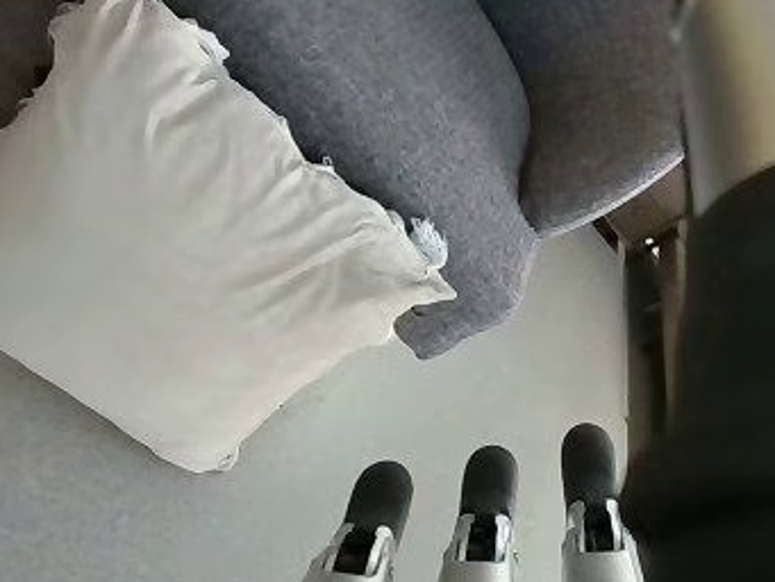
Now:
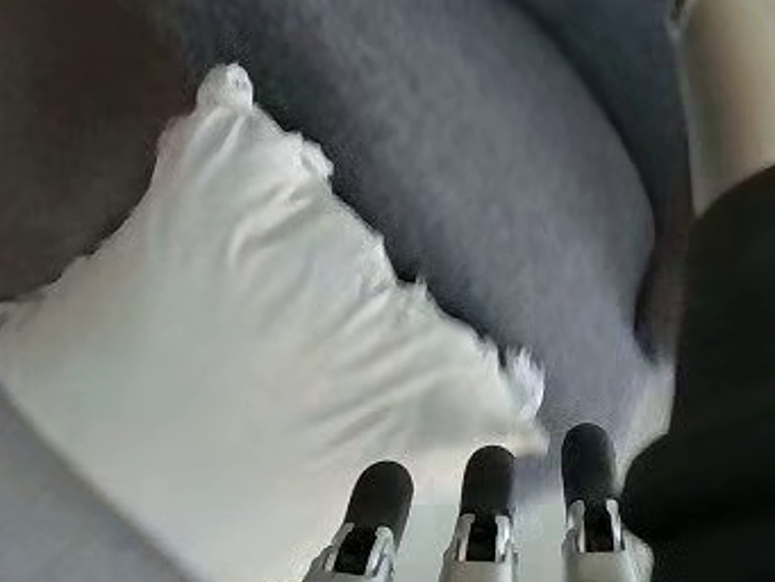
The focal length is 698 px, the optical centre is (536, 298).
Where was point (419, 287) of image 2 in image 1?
[326, 164]
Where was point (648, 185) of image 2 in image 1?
[522, 70]
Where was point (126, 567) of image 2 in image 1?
[69, 443]
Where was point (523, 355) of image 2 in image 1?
[427, 223]
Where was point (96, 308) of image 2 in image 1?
[12, 196]
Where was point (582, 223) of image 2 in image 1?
[466, 105]
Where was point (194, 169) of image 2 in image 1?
[99, 54]
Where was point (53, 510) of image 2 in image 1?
out of view
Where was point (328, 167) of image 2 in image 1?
[223, 50]
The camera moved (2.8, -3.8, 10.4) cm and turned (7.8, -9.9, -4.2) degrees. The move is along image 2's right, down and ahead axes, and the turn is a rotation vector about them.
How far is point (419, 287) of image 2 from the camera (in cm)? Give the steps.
In image 1: (326, 164)
Lens distortion: small
Corrected for the turn = (326, 164) rotated by (-7.8, 9.9, 4.2) degrees = (461, 254)
Parallax in x = 461 - 419 = 42 px
Pixels from centre = 461 - 536 = -75 px
Depth = (focal length × move right - pixels from centre × move ahead) / parallax = (698 × 2.8 - (-75) × 10.4) / 42 = (1954.4 - (-780)) / 42 = 2734.4 / 42 = 65.1 cm
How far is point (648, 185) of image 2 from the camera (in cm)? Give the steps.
In image 1: (522, 70)
Lens distortion: small
Corrected for the turn = (522, 70) rotated by (-7.8, 9.9, 4.2) degrees = (655, 173)
Parallax in y = 173 - 185 = -12 px
Pixels from centre = 173 - 298 = -125 px
Depth = (focal length × move down - pixels from centre × move ahead) / parallax = (698 × (-3.8) - (-125) × 10.4) / (-12) = (-2652.4 - (-1300)) / (-12) = -1352.4 / (-12) = 112.7 cm
